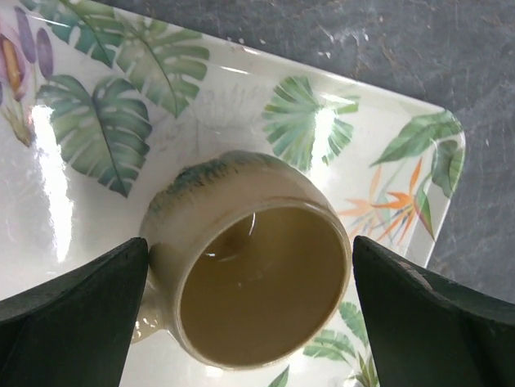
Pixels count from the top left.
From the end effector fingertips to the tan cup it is seven centimetres.
